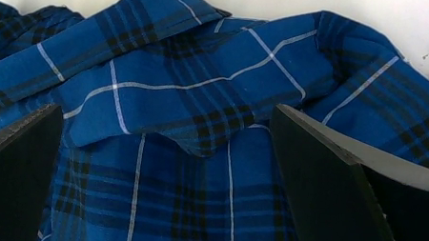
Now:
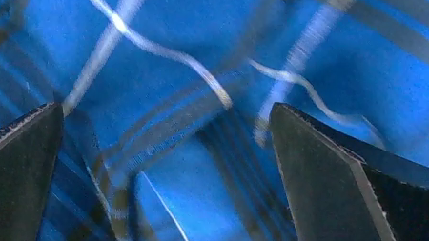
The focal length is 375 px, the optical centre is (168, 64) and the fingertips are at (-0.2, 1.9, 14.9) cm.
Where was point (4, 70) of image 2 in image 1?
[197, 62]
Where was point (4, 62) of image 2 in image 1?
[198, 59]
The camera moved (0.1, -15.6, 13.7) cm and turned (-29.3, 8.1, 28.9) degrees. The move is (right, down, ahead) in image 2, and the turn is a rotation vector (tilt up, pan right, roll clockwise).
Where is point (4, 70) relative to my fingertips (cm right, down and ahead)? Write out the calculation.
Same point in image 1: (197, 62)
Lens distortion: small
Corrected for the turn = (197, 62) rotated by (29.3, -8.1, -28.9) degrees = (87, -142)
Disparity in y = -142 - 70 = -212 px
Pixels from centre = -142 - 64 = -206 px
Depth = (focal length × move down - pixels from centre × move ahead) / disparity = (375 × (-15.6) - (-206) × 13.7) / (-212) = (-5850 - (-2822.2)) / (-212) = -3027.8 / (-212) = 14.3 cm
Right of the camera = (x - centre x) × depth / focal length = (4 - 168) × 14.3 / 375 = -6.3 cm
Down from the camera = (y - centre y) × depth / focal length = (70 - 64) × 14.3 / 375 = 0.2 cm
Offset = (right, down, depth) - fingertips = (-6.3, 0.2, 14.3) - (-0.2, 1.9, 14.9) = (-6.1, -1.7, -0.6) cm
Would the fingertips close on that exact spot? no
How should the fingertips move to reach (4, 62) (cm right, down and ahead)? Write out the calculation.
Same point in image 1: (198, 59)
Lens distortion: small
Corrected for the turn = (198, 59) rotated by (29.3, -8.1, -28.9) degrees = (86, -147)
Disparity in y = -147 - 62 = -209 px
Pixels from centre = -147 - 64 = -211 px
Depth = (focal length × move down - pixels from centre × move ahead) / disparity = (375 × (-15.6) - (-211) × 13.7) / (-209) = (-5850 - (-2890.7)) / (-209) = -2959.3 / (-209) = 14.2 cm
Right of the camera = (x - centre x) × depth / focal length = (4 - 168) × 14.2 / 375 = -6.2 cm
Down from the camera = (y - centre y) × depth / focal length = (62 - 64) × 14.2 / 375 = -0.1 cm
Offset = (right, down, depth) - fingertips = (-6.2, -0.1, 14.2) - (-0.2, 1.9, 14.9) = (-6.0, -2.0, -0.7) cm
Would the fingertips close on that exact spot? no
